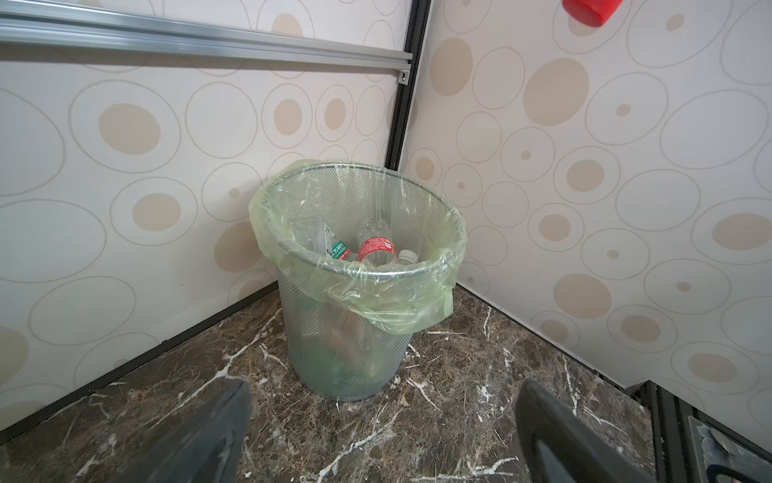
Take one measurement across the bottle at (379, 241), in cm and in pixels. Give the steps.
Actual span: about 4.8 cm
Endpoints: (359, 245), (390, 239)
Span in the image = sqrt((390 - 359)^2 + (245 - 239)^2) = 32 px
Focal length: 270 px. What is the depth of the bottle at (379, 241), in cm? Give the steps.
Distance = focal length * actual span / span in the image = 270 * 4.8 / 32 = 40.5 cm
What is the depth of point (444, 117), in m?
0.652
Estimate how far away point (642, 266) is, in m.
0.511
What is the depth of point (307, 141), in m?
0.542
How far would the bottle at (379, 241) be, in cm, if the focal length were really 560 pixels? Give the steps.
Distance = focal length * actual span / span in the image = 560 * 4.8 / 32 = 84.0 cm
